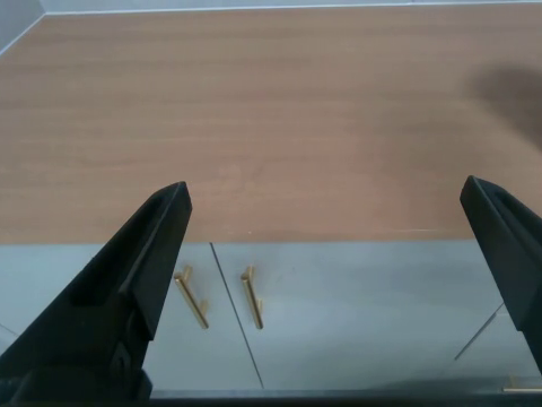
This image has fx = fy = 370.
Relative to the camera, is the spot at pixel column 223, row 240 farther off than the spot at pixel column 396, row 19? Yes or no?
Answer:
no
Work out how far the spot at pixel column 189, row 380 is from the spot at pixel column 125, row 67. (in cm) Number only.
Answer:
86.5
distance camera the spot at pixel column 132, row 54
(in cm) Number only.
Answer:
68.3
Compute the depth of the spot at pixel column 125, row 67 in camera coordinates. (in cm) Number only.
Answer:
65.3
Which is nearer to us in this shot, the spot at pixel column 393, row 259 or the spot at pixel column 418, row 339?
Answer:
spot at pixel column 393, row 259
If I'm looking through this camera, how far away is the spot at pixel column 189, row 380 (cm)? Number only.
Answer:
107.7
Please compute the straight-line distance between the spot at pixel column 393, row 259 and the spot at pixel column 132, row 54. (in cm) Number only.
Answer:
58.0
